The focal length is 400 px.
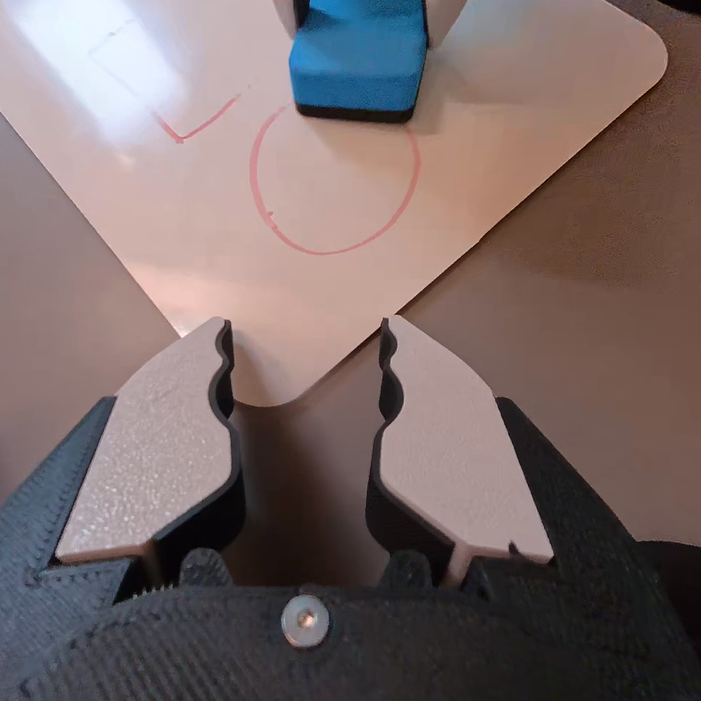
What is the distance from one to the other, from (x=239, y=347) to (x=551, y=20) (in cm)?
19.6

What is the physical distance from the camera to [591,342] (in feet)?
0.49

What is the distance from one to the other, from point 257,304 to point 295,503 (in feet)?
0.24

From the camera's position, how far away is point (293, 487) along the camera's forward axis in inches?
5.27

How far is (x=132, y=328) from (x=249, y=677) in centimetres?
13.4

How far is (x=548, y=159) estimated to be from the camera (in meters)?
0.17

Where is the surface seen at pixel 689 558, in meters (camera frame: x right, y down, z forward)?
(0.094, 0.059, 0.125)

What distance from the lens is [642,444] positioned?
0.463 ft

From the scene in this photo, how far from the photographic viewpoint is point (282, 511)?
132mm

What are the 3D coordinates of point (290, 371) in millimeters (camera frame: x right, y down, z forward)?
(-23, 7, 144)

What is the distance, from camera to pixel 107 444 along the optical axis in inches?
2.92

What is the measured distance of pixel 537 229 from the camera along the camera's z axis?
16.0 centimetres

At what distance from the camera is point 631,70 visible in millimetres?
178

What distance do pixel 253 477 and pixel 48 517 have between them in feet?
0.25

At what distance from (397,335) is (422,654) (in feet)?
0.26

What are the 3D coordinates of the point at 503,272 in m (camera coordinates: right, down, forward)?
(0.055, -0.029, 0.155)

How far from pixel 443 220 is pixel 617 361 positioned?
7.8 centimetres

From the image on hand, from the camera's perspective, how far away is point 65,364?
5.59 inches
